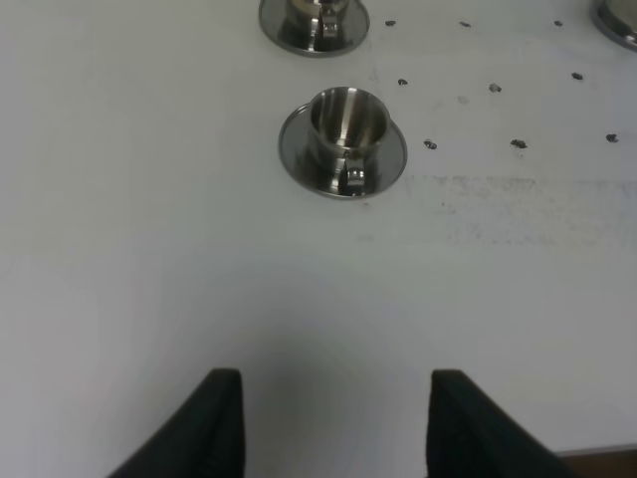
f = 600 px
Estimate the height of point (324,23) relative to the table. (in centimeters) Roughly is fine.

2 cm

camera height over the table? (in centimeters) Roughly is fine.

34 cm

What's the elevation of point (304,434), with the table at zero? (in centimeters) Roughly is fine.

0 cm

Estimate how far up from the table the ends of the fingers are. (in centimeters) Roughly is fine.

22 cm

